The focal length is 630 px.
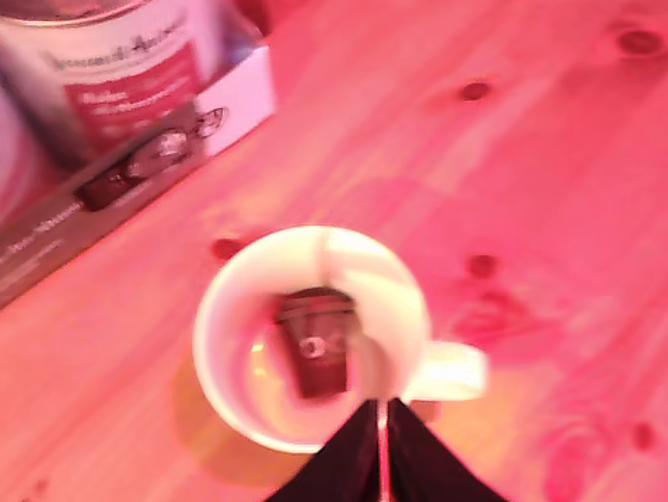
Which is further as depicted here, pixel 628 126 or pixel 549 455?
pixel 628 126

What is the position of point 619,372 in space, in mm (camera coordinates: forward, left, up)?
(303, -140, -59)

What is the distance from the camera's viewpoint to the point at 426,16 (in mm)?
379

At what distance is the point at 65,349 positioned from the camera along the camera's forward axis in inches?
11.64

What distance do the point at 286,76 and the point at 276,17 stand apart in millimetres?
41

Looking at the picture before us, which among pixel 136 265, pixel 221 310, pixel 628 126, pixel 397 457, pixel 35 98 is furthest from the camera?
pixel 628 126

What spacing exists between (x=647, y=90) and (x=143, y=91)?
0.28 m

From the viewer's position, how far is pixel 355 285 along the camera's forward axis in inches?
10.38

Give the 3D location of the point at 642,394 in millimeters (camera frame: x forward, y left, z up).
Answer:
(299, -149, -69)

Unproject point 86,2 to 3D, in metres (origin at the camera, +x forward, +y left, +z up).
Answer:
(0.223, 0.084, 0.084)

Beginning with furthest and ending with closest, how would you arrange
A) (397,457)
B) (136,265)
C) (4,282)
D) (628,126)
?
1. (628,126)
2. (136,265)
3. (4,282)
4. (397,457)

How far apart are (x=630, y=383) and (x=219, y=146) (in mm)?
236

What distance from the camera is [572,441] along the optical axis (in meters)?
0.29

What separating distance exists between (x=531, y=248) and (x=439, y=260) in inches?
1.95

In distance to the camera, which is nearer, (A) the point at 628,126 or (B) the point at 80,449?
(B) the point at 80,449

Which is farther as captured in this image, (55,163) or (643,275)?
(643,275)

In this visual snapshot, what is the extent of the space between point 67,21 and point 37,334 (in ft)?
0.48

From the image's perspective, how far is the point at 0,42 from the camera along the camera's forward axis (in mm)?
228

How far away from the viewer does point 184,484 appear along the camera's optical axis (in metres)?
0.28

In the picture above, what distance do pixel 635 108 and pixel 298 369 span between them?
0.809ft

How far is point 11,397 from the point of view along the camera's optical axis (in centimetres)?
28.6

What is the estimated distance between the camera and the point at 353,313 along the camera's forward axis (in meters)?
0.28

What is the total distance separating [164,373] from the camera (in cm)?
29.3
